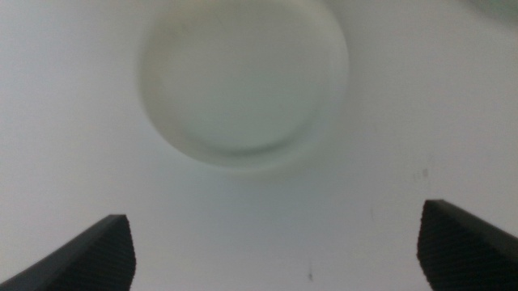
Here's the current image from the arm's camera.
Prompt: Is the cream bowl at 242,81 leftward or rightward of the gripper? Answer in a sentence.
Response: With respect to the fingers, the cream bowl at 242,81 is located on the left.

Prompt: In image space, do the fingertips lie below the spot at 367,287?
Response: No.

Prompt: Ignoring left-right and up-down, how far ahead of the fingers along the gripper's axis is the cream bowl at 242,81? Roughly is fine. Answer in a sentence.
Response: Looking down the gripper's axis, the fingertips are behind the cream bowl at 242,81 by 24 centimetres.

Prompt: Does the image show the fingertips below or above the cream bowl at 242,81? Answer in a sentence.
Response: The fingertips appear below the cream bowl at 242,81 in the image.

